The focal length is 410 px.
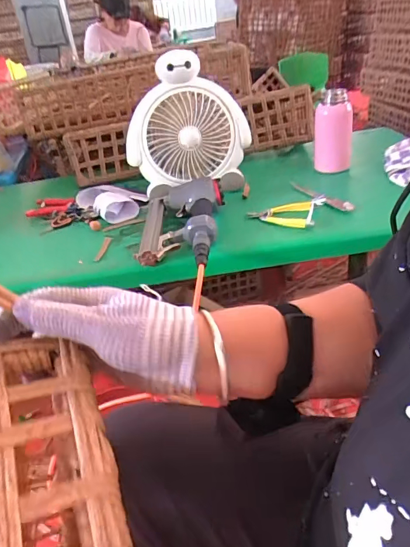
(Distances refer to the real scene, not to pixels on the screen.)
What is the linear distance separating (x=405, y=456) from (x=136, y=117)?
0.77 meters

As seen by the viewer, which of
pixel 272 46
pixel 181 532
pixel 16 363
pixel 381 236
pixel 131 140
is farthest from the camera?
pixel 272 46

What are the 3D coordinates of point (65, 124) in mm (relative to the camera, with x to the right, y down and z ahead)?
(-376, -401, 1114)

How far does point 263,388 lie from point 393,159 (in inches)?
28.50

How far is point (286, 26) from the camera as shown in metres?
1.53

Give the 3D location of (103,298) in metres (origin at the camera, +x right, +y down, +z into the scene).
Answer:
(-0.072, 0.017, 0.292)

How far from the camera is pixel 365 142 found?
0.94 metres

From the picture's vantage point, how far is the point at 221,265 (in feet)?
2.32

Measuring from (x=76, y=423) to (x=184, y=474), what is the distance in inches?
6.91

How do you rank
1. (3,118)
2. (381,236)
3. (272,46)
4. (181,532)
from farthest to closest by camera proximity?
(272,46) > (3,118) > (381,236) > (181,532)

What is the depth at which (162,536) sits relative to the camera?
0.36 metres

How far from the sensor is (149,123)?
0.83 m

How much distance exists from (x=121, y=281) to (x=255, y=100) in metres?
0.51

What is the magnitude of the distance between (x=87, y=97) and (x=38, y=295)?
1.07 meters

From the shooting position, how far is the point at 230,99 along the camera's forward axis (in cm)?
80.7

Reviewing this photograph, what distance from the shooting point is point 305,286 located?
1.37 metres

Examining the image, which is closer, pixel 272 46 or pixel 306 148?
pixel 306 148

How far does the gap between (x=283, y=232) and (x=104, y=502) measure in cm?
59.0

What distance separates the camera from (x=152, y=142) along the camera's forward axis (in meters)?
0.86

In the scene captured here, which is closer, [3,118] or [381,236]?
[381,236]

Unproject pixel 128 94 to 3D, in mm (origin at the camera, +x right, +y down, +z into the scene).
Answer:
(-215, -502, 1162)

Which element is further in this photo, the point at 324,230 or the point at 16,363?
the point at 324,230

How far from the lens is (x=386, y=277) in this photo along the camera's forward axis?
0.946 feet
